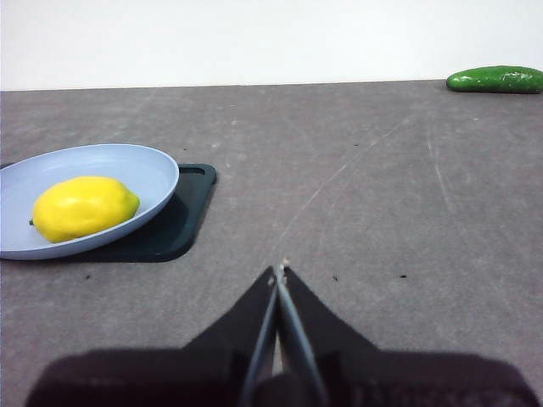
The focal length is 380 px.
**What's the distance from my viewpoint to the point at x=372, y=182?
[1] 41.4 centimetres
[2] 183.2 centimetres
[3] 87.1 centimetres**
[1] 41.4 centimetres

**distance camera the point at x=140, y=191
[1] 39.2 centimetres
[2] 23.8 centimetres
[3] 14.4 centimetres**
[1] 39.2 centimetres

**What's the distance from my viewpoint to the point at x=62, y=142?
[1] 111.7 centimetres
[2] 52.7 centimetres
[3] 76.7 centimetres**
[2] 52.7 centimetres

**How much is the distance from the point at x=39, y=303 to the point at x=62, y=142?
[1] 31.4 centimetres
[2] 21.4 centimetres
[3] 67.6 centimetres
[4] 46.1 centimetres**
[1] 31.4 centimetres

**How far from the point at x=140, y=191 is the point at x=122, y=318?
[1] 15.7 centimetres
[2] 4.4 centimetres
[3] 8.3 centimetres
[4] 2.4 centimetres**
[1] 15.7 centimetres

